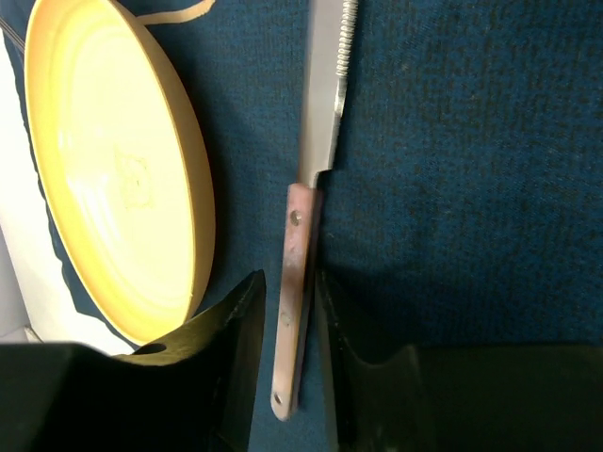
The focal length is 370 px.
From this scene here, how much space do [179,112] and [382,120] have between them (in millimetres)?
79

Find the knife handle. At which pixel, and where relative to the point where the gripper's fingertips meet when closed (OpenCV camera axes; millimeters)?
(300, 273), offset (4, -2, -8)

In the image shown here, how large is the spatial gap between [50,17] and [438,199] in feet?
0.76

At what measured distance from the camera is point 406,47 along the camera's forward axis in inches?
3.88

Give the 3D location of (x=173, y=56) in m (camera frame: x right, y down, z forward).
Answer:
(-0.059, -0.079, 0.168)

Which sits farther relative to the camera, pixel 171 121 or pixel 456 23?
pixel 171 121

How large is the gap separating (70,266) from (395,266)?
13.51 inches

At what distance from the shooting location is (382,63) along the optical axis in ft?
0.34

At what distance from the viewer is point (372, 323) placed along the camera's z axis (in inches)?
3.56

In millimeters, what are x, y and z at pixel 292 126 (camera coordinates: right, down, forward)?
(-4, -36, 133)

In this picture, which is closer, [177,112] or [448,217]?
[448,217]

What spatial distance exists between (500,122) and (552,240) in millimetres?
31

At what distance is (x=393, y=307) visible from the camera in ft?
0.41

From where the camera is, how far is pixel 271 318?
172 millimetres

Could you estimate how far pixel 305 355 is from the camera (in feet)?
0.53

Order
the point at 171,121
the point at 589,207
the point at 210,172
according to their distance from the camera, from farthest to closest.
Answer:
the point at 210,172 > the point at 171,121 > the point at 589,207

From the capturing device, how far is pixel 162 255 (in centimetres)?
22.3

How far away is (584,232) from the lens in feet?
0.27
